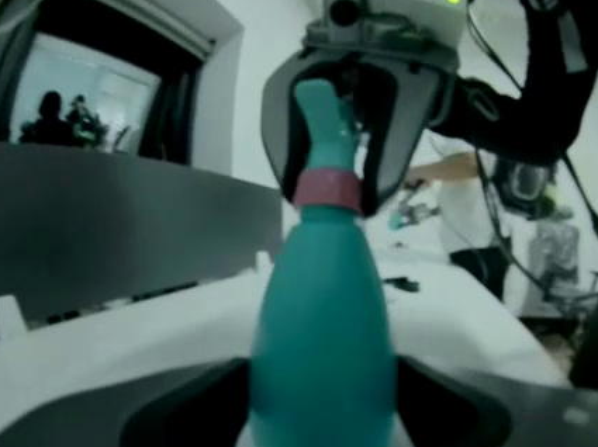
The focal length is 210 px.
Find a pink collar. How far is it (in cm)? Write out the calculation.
Position in the image: (329, 190)
Edge pixels: (298, 185), (359, 192)
Size in the image = sqrt((359 - 298)^2 + (192 - 185)^2) = 61 px
True size ≈ 2.5 cm
Distance from the camera = focal length * true size / size in the image = 210 * 2.5 / 61 = 8.6 cm
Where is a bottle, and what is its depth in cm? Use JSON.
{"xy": [321, 357], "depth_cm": 7.5}
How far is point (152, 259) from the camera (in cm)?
32.1
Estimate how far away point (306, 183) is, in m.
0.08
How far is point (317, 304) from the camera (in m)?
0.07
